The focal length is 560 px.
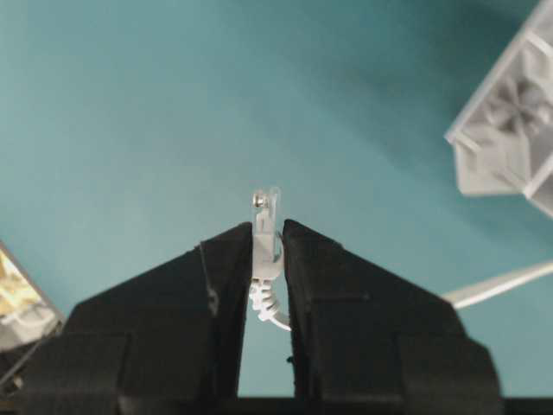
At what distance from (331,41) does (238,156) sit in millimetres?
64

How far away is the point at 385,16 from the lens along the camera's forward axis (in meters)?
0.21

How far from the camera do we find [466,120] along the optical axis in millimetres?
168

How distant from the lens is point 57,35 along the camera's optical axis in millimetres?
292

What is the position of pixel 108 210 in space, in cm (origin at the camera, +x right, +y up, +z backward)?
(-8.6, 0.3, -29.5)

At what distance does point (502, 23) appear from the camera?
194 mm

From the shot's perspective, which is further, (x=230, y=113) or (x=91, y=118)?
(x=91, y=118)

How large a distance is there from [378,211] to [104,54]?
0.16 metres

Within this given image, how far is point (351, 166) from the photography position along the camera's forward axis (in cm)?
22.7

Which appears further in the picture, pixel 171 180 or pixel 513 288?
pixel 171 180

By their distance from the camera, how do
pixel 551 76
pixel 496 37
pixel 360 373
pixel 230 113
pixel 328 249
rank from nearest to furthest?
1. pixel 360 373
2. pixel 328 249
3. pixel 551 76
4. pixel 496 37
5. pixel 230 113

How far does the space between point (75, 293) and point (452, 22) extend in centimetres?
23.6

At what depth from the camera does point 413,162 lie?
214 millimetres

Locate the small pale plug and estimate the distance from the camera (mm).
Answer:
[265, 226], 159 mm

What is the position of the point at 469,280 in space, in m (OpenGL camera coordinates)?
(0.073, -0.024, -0.208)

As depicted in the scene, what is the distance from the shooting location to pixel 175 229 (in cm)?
27.5

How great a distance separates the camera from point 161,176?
276 mm

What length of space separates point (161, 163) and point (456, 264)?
0.479 feet
